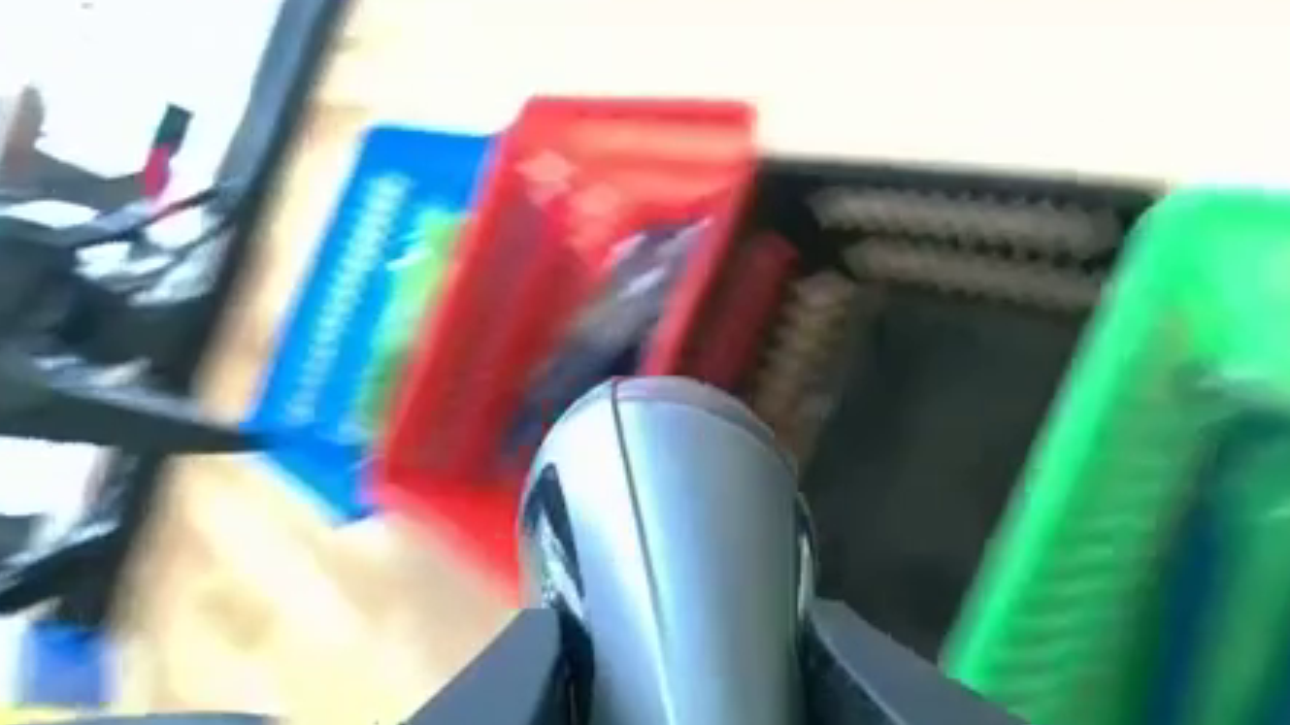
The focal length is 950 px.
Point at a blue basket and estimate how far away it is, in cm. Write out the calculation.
Position in the image: (374, 275)
Edge pixels: (304, 484), (418, 133)
Size in the image = sqrt((418 - 304)^2 + (484 - 133)^2) = 369 px
Physical size ≈ 15.1 cm
Depth = focal length * physical size / size in the image = 950 * 15.1 / 369 = 38.9 cm
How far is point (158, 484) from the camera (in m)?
0.609
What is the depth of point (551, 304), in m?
0.353
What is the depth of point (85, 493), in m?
0.631
